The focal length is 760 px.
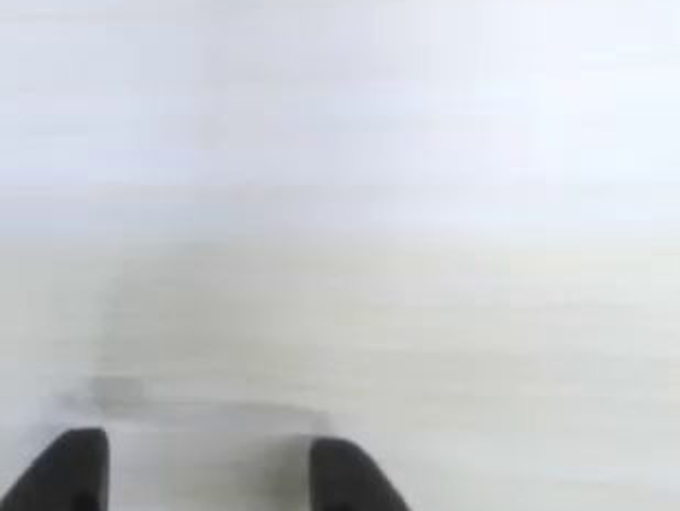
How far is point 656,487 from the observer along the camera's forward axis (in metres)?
0.145

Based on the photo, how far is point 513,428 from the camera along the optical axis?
0.464 ft

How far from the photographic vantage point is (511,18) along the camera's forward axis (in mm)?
137

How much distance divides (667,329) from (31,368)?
109 mm

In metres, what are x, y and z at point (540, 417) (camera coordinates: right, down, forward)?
(0.033, 0.027, 0.142)

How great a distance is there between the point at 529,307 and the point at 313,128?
0.156 feet

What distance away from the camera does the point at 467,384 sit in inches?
5.52

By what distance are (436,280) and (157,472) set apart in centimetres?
6.0

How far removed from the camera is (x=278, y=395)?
0.449 feet

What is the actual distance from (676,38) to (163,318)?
97 mm

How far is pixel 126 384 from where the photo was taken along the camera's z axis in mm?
133

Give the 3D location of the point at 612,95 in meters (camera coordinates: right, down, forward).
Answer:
(0.044, -0.027, 0.140)

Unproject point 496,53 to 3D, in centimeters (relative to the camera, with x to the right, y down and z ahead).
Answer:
(2.6, -3.4, 13.7)

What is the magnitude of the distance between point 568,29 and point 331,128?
4.2 centimetres

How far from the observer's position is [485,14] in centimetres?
13.7

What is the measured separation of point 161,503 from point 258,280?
4.4 cm

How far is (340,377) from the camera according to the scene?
137 mm

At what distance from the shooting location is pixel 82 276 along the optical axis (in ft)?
0.431
